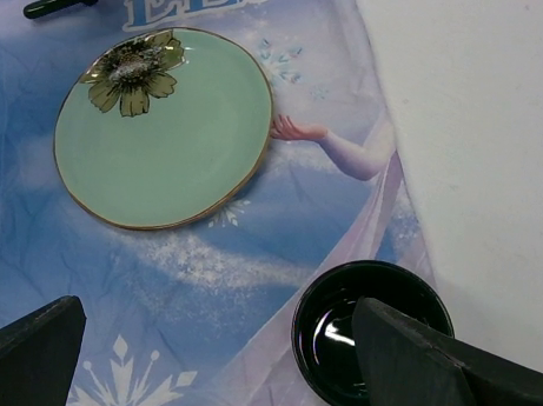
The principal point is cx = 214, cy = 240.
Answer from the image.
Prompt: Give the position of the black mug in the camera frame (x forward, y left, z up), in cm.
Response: 33.2, -7.7, -6.5

